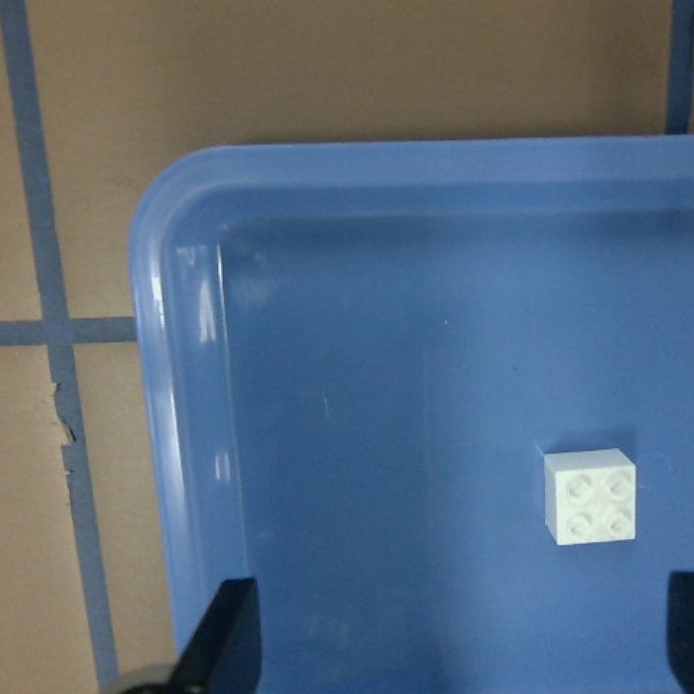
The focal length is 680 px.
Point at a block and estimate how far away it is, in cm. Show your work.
Position in the image: (590, 483)
Endpoints: (589, 452), (591, 543)
Size in the image = √((591 − 589)² + (543 − 452)²) = 91 px
Actual size ≈ 3.6 cm
Distance = focal length × actual size ÷ size in the image = 680 × 3.6 ÷ 91 = 26.9 cm
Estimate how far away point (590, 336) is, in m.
0.273
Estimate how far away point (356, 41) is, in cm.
24.8
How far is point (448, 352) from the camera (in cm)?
27.2
